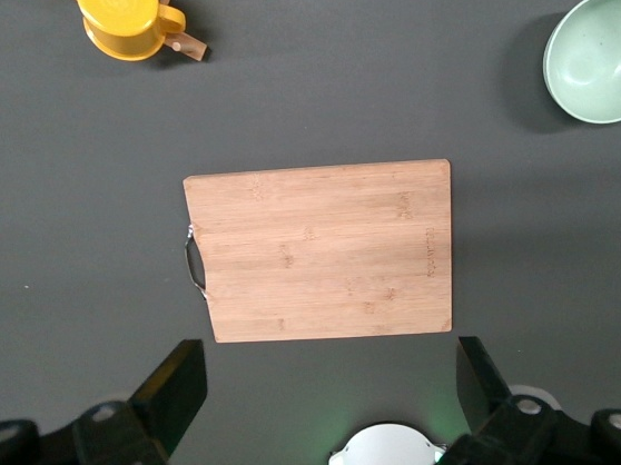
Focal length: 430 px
**Question:** If I flick the yellow cup sideways toward whichever left-or-right border of the image is farthest, does it go left or right?
**Answer:** right

**Question:** Pushing it toward the image centre, which direction does the yellow cup go: left or right?
**Answer:** right

**Question:** Relative to the pale green bowl at x=612, y=50, is steering to the right a move away from or toward it?
**Answer:** toward

